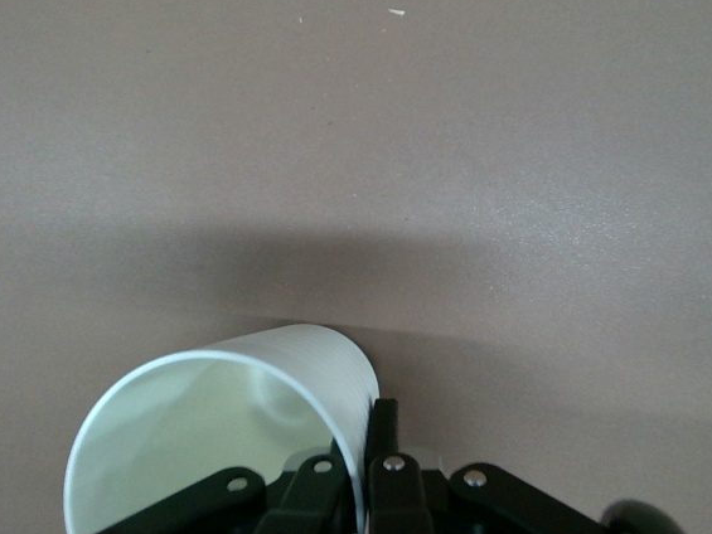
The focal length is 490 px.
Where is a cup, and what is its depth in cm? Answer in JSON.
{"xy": [260, 398], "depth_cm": 20.1}
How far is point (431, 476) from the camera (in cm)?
11.9
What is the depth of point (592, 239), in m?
0.188
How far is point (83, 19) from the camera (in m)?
0.201
